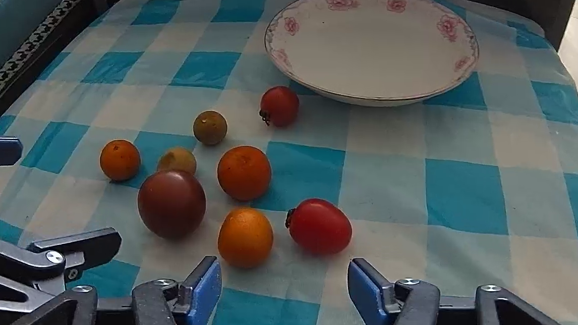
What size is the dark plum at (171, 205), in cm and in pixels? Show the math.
Real size ≈ 4.2 cm
Opposite edges: (171, 170), (171, 240)
Size in the image = 240 - 170 = 70 px
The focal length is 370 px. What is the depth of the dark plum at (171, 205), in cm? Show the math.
Distance = focal length · real size / size in the image = 370 · 4.2 / 70 = 22.2 cm
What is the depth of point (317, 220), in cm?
20.3
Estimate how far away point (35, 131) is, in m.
0.309
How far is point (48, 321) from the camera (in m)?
0.069
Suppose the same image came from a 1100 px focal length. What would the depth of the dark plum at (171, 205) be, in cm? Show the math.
Distance = focal length · real size / size in the image = 1100 · 4.2 / 70 = 66.0 cm
